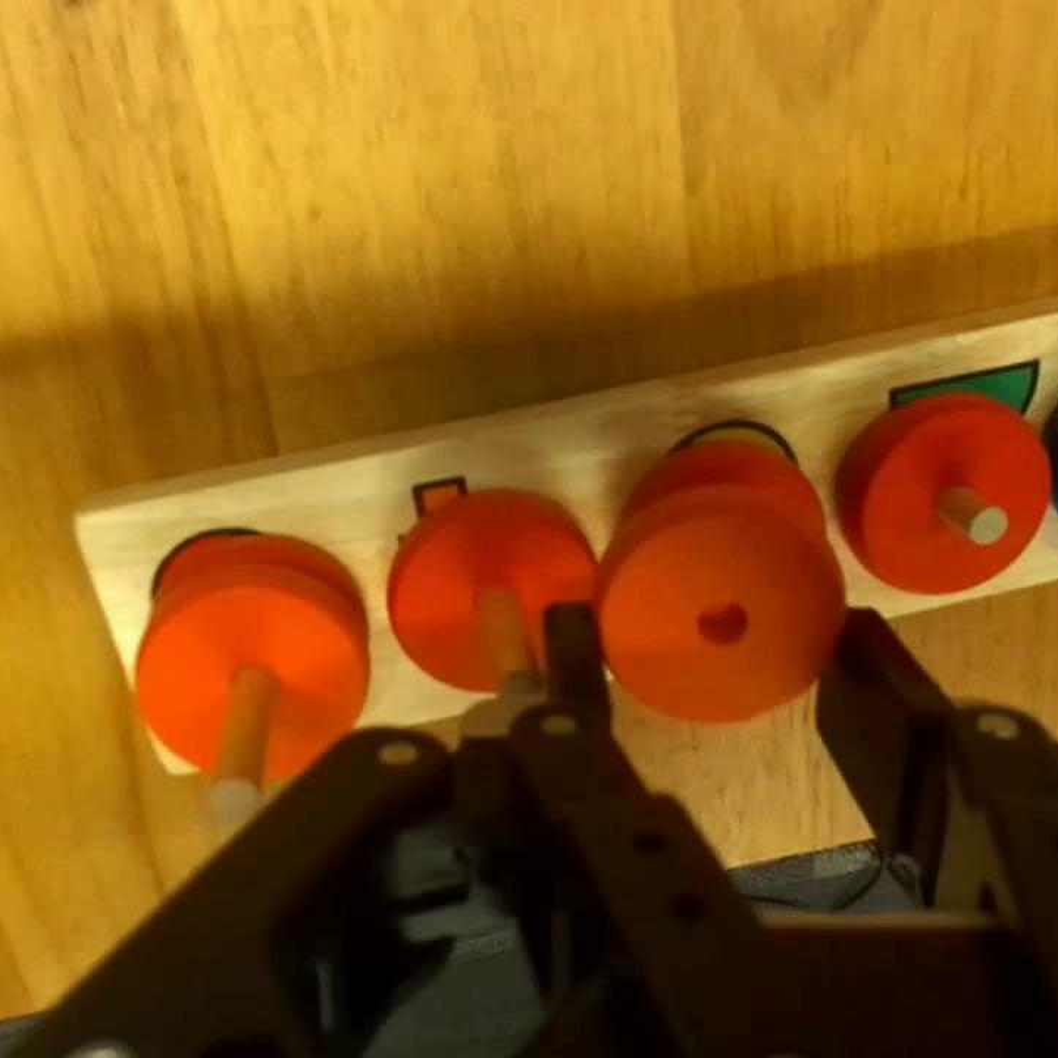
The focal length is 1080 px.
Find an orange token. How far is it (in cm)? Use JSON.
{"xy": [257, 607], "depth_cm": 16.3}
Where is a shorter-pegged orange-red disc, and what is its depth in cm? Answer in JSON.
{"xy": [498, 541], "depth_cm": 17.4}
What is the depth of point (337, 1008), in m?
0.101
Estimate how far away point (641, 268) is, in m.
0.185
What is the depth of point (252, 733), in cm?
15.6
